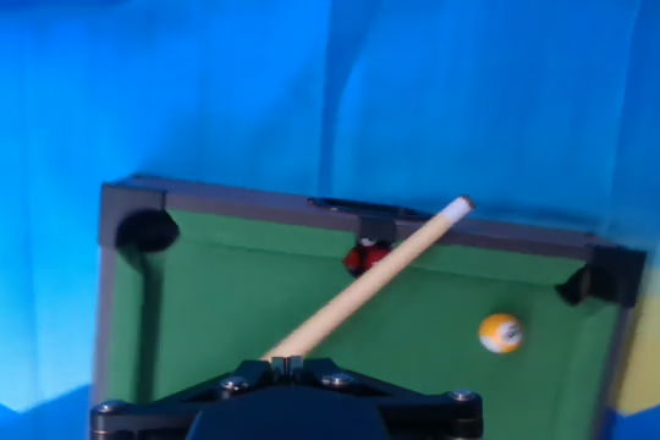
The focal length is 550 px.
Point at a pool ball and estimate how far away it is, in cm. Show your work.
Location: (501, 328)
Endpoints: (500, 313), (500, 352)
Apparent size = 352 - 313 = 39 px
Real size ≈ 2.5 cm
Depth = focal length · real size / apparent size = 550 · 2.5 / 39 = 35.3 cm
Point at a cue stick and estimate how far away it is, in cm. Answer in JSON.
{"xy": [340, 307], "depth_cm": 34.5}
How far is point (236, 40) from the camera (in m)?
0.39
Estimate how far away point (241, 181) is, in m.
0.41
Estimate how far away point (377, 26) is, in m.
0.40
